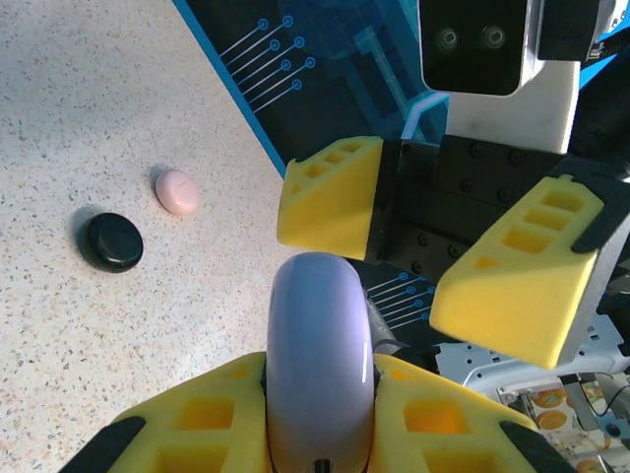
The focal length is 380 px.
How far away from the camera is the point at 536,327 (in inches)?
3.76

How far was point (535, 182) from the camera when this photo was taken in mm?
147

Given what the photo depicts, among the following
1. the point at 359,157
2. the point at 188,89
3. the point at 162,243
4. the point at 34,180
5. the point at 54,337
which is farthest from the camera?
the point at 188,89

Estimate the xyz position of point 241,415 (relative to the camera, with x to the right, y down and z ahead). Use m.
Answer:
(-0.013, 0.031, 0.067)

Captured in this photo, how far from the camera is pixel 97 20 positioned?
411mm

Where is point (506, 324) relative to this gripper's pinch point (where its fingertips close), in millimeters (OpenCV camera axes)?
(47, -12, 3)

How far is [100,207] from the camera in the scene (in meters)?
0.319

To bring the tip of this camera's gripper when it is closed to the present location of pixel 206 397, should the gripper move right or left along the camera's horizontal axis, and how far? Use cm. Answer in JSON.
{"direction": "left", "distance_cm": 2.2}

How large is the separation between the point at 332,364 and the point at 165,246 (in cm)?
33.4

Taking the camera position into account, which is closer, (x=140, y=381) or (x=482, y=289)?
(x=482, y=289)

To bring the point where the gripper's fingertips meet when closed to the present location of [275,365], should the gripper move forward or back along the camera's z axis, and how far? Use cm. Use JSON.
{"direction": "back", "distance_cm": 2.5}

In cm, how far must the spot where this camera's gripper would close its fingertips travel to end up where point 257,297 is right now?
38.0

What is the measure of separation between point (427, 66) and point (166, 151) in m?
0.342

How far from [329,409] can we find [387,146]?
13.1 cm

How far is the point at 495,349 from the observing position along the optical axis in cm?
9.9

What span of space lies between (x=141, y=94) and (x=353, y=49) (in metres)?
0.361

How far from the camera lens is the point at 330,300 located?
71mm

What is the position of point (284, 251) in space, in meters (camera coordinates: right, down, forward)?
(-0.045, 0.024, 0.574)

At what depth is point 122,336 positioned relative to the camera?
288 millimetres

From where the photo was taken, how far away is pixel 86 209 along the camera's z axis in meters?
0.306

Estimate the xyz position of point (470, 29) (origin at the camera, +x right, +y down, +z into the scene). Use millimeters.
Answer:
(57, -76, 139)

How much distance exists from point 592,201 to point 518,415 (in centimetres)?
7.3

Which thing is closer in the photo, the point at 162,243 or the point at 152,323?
the point at 152,323

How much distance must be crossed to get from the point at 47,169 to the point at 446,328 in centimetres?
31.5

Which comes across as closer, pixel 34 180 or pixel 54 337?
pixel 54 337

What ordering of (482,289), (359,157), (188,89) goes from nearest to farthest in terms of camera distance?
(482,289) < (359,157) < (188,89)

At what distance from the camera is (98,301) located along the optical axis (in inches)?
11.15
